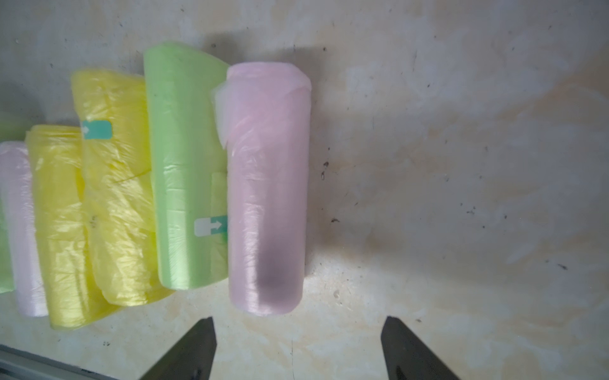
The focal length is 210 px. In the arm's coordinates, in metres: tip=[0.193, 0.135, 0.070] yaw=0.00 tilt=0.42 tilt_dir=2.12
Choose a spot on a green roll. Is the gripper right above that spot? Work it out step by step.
Green roll: pixel (185, 73)
Spot straight below the gripper: (321, 267)
Offset right in the picture ~ -0.066 m
Offset up in the picture ~ 0.110 m
Picture right, in the arm's axes = (cos(yaw), sin(yaw)) = (cos(0.00), sin(0.00)) = (1.000, 0.000)
Picture up, in the arm's axes = (-sin(yaw), cos(yaw)) = (0.000, 1.000)
Move = offset right * picture right + offset up * picture up = -0.066 * (1.000, 0.000) + 0.110 * (0.000, 1.000) = (-0.066, 0.110) m
New position = tip + move = (0.193, 0.135) + (-0.066, 0.110) = (0.127, 0.245) m
Length of the move = sqrt((-0.066)**2 + 0.110**2) = 0.128 m
Lined up (within 0.02 m)? 0.128 >= 0.02, so no
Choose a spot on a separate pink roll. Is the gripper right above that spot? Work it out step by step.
Separate pink roll: pixel (263, 98)
Spot straight below the gripper: (321, 267)
Offset right in the picture ~ -0.025 m
Offset up in the picture ~ 0.098 m
Picture right, in the arm's axes = (cos(yaw), sin(yaw)) = (cos(0.00), sin(0.00)) = (1.000, 0.000)
Picture up, in the arm's axes = (-sin(yaw), cos(yaw)) = (0.000, 1.000)
Move = offset right * picture right + offset up * picture up = -0.025 * (1.000, 0.000) + 0.098 * (0.000, 1.000) = (-0.025, 0.098) m
New position = tip + move = (0.193, 0.135) + (-0.025, 0.098) = (0.168, 0.233) m
Length of the move = sqrt((-0.025)**2 + 0.098**2) = 0.101 m
Lined up (within 0.02 m)? 0.101 >= 0.02, so no
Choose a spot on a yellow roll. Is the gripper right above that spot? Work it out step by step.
Yellow roll: pixel (77, 304)
Spot straight below the gripper: (321, 267)
Offset right in the picture ~ -0.165 m
Offset up in the picture ~ -0.022 m
Picture right, in the arm's axes = (cos(yaw), sin(yaw)) = (cos(0.00), sin(0.00)) = (1.000, 0.000)
Picture up, in the arm's axes = (-sin(yaw), cos(yaw)) = (0.000, 1.000)
Move = offset right * picture right + offset up * picture up = -0.165 * (1.000, 0.000) + (-0.022) * (0.000, 1.000) = (-0.165, -0.022) m
New position = tip + move = (0.193, 0.135) + (-0.165, -0.022) = (0.028, 0.113) m
Length of the move = sqrt((-0.165)**2 + (-0.022)**2) = 0.166 m
Lined up (within 0.02 m)? 0.166 >= 0.02, so no
